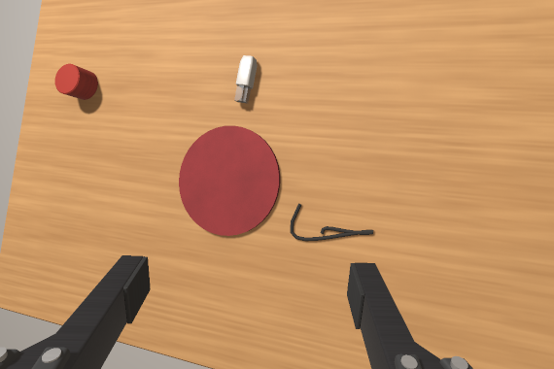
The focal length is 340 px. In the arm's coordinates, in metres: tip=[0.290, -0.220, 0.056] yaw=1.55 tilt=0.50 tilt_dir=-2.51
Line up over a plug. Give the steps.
Plug: at (245, 79)
Spot straight below the gripper: (319, 233)
Offset right in the picture: about -0.071 m
Offset up in the picture: about 0.139 m
Picture right, in the arm's axes = (cos(yaw), sin(yaw)) = (cos(1.55), sin(1.55)) = (0.021, 1.000)
Picture up, in the arm's axes = (-sin(yaw), cos(yaw)) = (-1.000, 0.021)
Move = offset right * picture right + offset up * picture up = -0.071 * (0.021, 1.000) + 0.139 * (-1.000, 0.021) = (-0.140, -0.068) m
Goal = tip + move = (0.290, -0.220) + (-0.140, -0.068) = (0.150, -0.288) m
Length of the move = sqrt((-0.140)^2 + (-0.068)^2) = 0.156 m
Lined up before moving (within 0.02 m)? 0.156 >= 0.02, so no
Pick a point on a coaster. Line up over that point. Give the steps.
Coaster: at (229, 181)
Spot straight below the gripper: (319, 233)
Offset right in the picture: about -0.086 m
Offset up in the picture: about 0.043 m
Picture right, in the arm's axes = (cos(yaw), sin(yaw)) = (cos(1.55), sin(1.55)) = (0.021, 1.000)
Picture up, in the arm's axes = (-sin(yaw), cos(yaw)) = (-1.000, 0.021)
Move = offset right * picture right + offset up * picture up = -0.086 * (0.021, 1.000) + 0.043 * (-1.000, 0.021) = (-0.045, -0.085) m
Goal = tip + move = (0.290, -0.220) + (-0.045, -0.085) = (0.245, -0.305) m
Length of the move = sqrt((-0.045)^2 + (-0.085)^2) = 0.096 m
Lined up before moving (within 0.02 m)? 0.096 >= 0.02, so no
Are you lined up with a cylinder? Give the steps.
Cylinder: at (76, 82)
Spot straight below the gripper: (319, 233)
Offset right in the picture: about -0.258 m
Offset up in the picture: about 0.142 m
Picture right, in the arm's axes = (cos(yaw), sin(yaw)) = (cos(1.55), sin(1.55)) = (0.021, 1.000)
Picture up, in the arm's axes = (-sin(yaw), cos(yaw)) = (-1.000, 0.021)
Move = offset right * picture right + offset up * picture up = -0.258 * (0.021, 1.000) + 0.142 * (-1.000, 0.021) = (-0.147, -0.255) m
Goal = tip + move = (0.290, -0.220) + (-0.147, -0.255) = (0.143, -0.475) m
Length of the move = sqrt((-0.147)^2 + (-0.255)^2) = 0.294 m
Lined up (within 0.02 m)? 0.294 >= 0.02, so no
